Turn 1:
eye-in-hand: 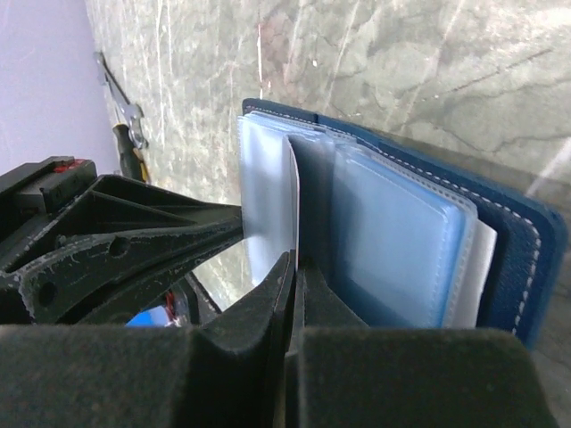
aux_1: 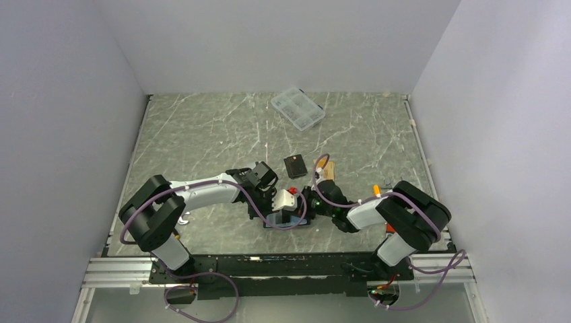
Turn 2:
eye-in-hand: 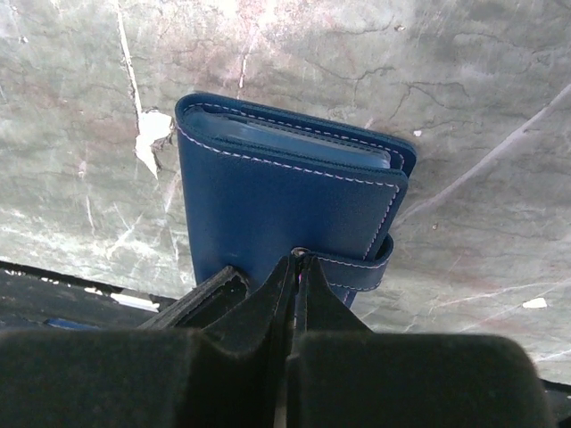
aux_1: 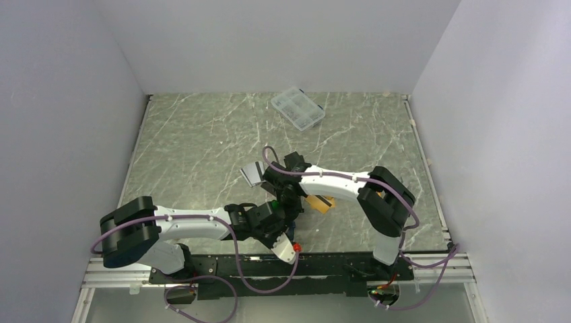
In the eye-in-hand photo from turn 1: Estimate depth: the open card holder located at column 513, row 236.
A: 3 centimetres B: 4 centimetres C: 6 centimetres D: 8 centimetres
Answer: D
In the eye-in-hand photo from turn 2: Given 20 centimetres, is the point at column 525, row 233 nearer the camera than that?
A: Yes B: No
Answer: A
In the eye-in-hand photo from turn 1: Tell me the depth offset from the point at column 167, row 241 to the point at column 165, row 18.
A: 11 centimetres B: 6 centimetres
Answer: A
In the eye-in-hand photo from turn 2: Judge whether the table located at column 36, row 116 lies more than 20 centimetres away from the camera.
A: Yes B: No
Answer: B
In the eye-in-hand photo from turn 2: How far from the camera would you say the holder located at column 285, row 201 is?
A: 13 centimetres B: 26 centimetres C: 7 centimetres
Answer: A
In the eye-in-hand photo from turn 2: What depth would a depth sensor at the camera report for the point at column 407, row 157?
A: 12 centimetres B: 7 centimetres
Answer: A
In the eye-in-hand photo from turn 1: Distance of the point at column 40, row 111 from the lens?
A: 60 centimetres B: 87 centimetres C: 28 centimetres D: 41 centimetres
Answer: A
